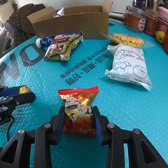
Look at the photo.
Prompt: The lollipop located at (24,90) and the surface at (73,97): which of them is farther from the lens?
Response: lollipop located at (24,90)

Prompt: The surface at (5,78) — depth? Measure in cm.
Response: 18.9

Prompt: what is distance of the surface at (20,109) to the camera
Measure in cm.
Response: 13.3

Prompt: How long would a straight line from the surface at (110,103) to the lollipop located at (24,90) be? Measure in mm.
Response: 143

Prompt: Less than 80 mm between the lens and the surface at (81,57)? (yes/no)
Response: No.

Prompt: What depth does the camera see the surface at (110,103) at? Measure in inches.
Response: 5.1

